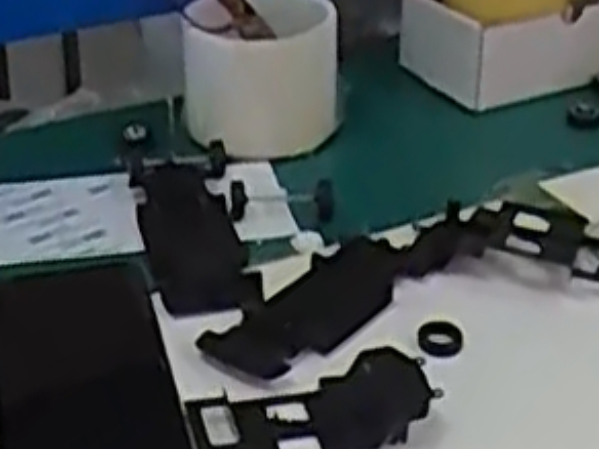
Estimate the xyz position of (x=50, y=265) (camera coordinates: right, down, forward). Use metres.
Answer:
(-0.121, 0.020, 0.613)

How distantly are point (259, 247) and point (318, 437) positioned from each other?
141mm

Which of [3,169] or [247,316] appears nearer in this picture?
[247,316]

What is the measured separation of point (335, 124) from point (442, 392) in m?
0.253

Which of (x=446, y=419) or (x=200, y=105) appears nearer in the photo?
(x=446, y=419)

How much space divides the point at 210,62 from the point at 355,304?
0.190 m

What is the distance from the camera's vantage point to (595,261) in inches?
24.05

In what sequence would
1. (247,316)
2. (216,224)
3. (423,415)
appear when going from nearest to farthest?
(423,415)
(247,316)
(216,224)

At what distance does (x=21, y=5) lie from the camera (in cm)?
75.5

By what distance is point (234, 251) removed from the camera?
63.0cm

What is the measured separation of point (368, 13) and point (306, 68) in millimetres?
147

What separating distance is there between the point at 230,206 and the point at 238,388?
0.475ft

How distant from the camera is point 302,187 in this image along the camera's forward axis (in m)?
0.674

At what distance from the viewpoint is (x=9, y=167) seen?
687 mm

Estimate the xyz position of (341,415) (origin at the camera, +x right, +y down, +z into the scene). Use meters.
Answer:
(0.017, 0.077, 0.521)

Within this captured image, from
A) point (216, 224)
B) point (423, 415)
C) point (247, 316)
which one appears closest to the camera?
point (423, 415)

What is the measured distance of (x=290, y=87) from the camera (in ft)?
2.280

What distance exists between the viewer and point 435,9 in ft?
2.539

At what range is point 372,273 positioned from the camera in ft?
1.992

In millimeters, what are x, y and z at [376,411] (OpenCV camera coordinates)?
(30, 74, 509)

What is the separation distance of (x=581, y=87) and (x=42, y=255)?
35.8cm

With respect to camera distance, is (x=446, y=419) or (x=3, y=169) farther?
(x=3, y=169)

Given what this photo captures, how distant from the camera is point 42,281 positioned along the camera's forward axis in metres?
0.599
